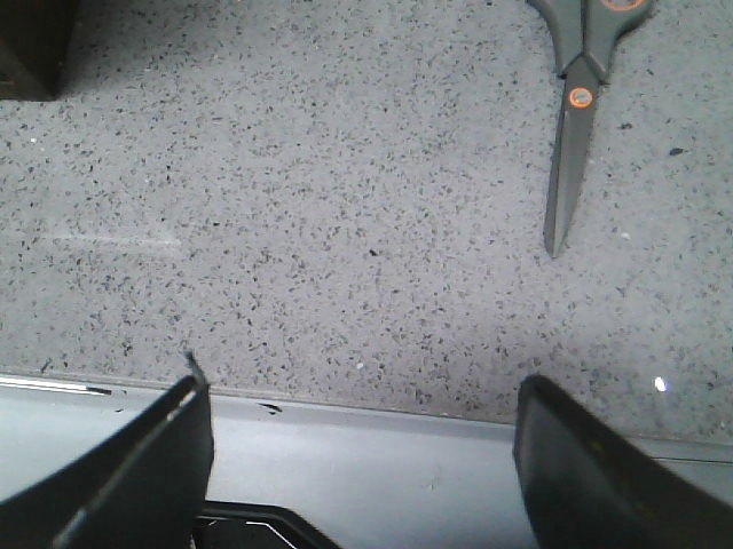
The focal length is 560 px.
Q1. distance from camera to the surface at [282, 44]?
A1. Approx. 11.4 inches.

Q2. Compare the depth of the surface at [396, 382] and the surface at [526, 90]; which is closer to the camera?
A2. The surface at [396, 382].

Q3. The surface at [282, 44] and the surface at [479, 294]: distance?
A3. Approx. 6.4 inches.

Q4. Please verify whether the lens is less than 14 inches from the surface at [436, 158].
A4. Yes.

